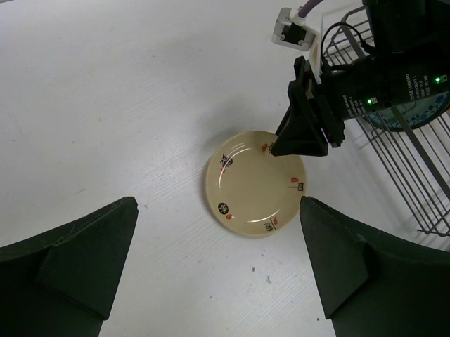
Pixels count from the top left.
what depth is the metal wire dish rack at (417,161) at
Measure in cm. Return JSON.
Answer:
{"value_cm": 53.7}
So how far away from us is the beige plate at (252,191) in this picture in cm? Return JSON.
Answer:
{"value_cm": 41.1}
